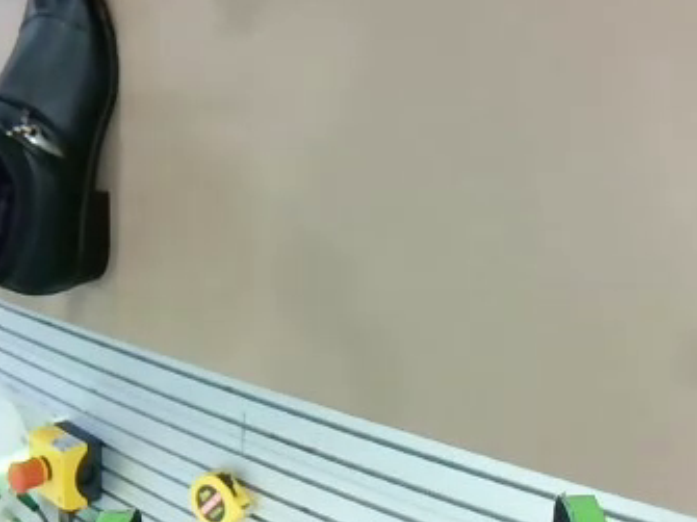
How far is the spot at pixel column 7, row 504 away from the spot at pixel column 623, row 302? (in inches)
It comes to 31.5 inches.

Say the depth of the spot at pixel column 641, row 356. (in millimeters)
Somewhere near 355 millimeters.

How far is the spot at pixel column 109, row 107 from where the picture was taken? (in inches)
It's roughly 21.5 inches from the lens.

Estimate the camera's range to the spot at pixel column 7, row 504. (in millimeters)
The camera is 849 millimeters from the spot at pixel column 7, row 504.

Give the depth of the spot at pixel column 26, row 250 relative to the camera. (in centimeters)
I'd estimate 50.6 centimeters.

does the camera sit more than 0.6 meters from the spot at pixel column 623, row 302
No.

